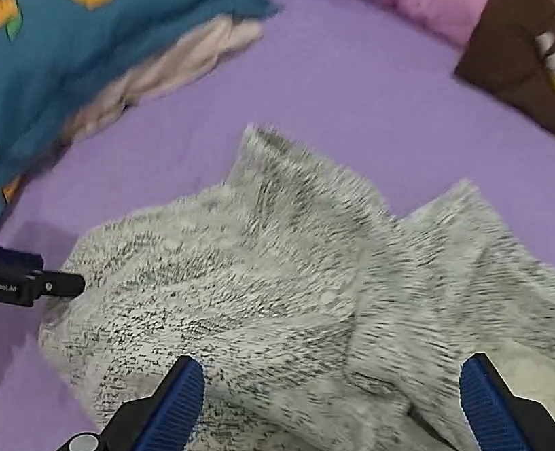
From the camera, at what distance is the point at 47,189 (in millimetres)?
450

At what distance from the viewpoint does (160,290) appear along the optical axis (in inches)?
11.54

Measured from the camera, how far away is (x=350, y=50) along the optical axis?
65.3 cm

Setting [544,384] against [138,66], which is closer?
[544,384]

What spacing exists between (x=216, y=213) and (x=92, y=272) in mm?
118

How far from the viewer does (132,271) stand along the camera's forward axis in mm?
305

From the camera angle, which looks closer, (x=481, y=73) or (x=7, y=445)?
(x=7, y=445)

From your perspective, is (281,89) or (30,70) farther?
(281,89)

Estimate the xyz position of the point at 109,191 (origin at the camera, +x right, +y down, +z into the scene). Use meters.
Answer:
(-0.190, -0.040, 0.445)

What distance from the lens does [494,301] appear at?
11.71 inches

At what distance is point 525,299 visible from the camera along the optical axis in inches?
11.31

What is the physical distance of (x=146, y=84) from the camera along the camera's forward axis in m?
0.56

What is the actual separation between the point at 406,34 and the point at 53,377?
0.76 m

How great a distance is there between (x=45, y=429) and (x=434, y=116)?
1.959 ft

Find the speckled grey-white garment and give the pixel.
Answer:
(313, 346)

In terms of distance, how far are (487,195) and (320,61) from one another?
337mm

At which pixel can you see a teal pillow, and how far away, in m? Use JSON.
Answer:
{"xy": [68, 26], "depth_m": 0.431}

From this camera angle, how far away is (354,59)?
636 mm

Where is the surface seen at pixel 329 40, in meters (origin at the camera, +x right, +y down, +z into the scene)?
(0.082, -0.323, 0.672)
